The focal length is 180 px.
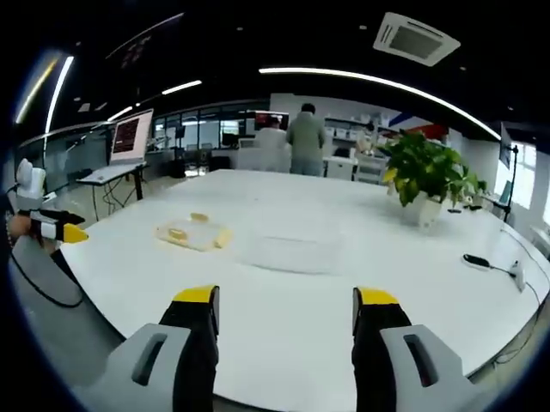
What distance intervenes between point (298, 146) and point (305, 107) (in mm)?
651

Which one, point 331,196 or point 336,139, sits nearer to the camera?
point 331,196

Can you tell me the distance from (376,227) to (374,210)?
0.504ft

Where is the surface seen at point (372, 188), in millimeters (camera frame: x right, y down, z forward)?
(551, -127, 1016)

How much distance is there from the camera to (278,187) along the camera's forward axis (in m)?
0.85

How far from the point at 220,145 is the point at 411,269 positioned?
5.52m

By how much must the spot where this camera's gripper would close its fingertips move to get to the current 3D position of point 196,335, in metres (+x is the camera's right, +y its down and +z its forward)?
(-0.047, -0.003, -0.072)

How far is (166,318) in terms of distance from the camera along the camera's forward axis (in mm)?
61

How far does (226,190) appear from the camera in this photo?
0.77 m

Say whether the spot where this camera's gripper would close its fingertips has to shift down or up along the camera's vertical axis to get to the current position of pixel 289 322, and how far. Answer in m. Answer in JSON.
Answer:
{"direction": "down", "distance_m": 0.096}

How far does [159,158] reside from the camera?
416.1cm

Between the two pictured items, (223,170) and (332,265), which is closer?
(332,265)

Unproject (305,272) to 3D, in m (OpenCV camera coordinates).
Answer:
(0.041, 0.114, 0.312)

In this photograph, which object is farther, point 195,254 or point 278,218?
point 278,218

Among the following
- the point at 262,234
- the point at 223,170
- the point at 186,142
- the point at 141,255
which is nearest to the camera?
the point at 141,255

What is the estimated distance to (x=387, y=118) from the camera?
4716 millimetres

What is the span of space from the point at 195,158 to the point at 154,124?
2.50 m

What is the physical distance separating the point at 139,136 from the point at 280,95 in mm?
5714

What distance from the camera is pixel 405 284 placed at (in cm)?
26.7

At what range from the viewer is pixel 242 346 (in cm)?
16.9

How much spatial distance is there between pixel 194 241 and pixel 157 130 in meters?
6.46

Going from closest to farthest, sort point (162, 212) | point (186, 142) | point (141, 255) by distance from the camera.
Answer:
point (141, 255) → point (162, 212) → point (186, 142)

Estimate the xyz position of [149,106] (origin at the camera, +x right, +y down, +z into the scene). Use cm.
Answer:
(-466.8, -358.2, 431.5)

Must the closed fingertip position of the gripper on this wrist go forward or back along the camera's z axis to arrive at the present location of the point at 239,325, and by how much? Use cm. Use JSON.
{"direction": "forward", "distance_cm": 7.0}

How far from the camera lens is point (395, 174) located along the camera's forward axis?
19.96 inches

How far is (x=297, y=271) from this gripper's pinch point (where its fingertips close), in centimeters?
19.6

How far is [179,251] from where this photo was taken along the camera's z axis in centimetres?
33.6
